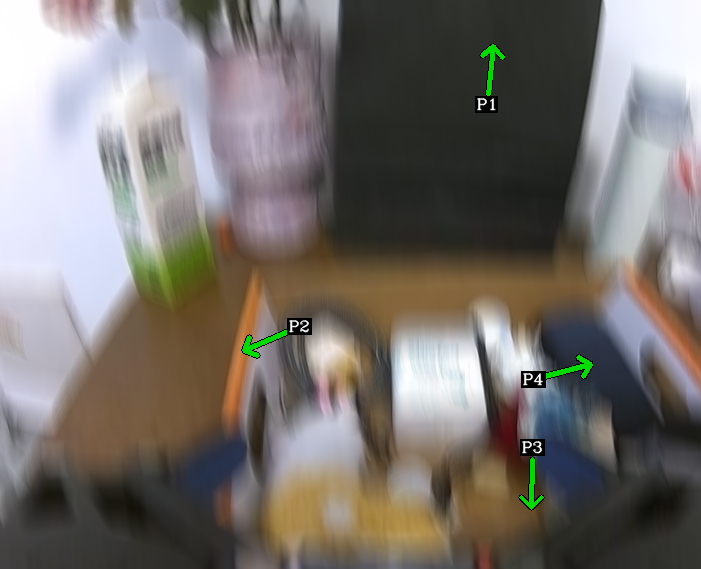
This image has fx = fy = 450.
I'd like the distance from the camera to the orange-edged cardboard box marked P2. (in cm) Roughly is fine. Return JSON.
{"estimate_cm": 28}
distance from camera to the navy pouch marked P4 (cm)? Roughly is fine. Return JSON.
{"estimate_cm": 31}
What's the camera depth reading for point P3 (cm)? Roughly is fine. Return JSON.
{"estimate_cm": 25}
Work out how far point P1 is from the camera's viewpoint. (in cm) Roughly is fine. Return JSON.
{"estimate_cm": 37}
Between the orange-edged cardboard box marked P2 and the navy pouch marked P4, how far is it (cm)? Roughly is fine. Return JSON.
{"estimate_cm": 25}
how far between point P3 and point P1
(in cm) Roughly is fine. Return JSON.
{"estimate_cm": 39}
